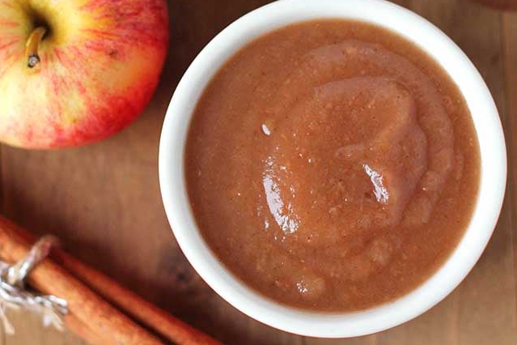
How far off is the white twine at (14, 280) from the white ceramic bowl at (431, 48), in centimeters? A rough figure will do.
Just about 15 centimeters.
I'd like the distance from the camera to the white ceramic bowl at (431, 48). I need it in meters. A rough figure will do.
That's 0.41 meters.
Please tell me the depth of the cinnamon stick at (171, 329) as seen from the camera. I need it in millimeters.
Roughly 442 millimeters.
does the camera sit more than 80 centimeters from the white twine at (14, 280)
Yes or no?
no
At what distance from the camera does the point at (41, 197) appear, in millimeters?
I'd say 457 millimeters.
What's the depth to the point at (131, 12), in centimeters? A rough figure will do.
It's 42 centimeters away.
